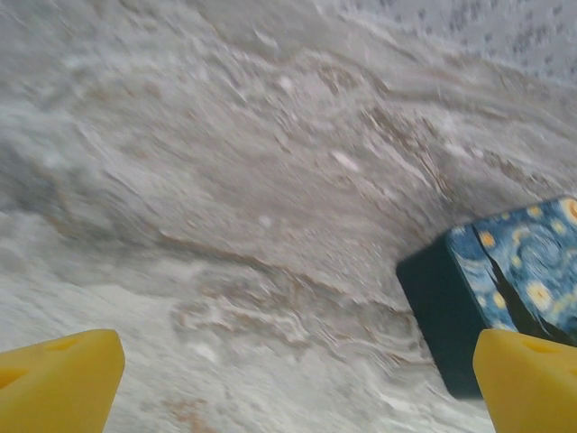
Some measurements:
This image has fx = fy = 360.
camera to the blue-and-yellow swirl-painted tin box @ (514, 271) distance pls 26.7cm
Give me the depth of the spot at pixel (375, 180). 36.7cm
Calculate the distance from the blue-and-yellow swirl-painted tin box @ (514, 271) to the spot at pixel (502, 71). 40.4cm
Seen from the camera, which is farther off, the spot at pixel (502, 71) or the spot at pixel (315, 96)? the spot at pixel (502, 71)
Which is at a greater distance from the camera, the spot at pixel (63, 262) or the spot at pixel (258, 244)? the spot at pixel (258, 244)
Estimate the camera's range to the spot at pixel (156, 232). 27.9cm
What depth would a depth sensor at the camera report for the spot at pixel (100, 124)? 30.5cm
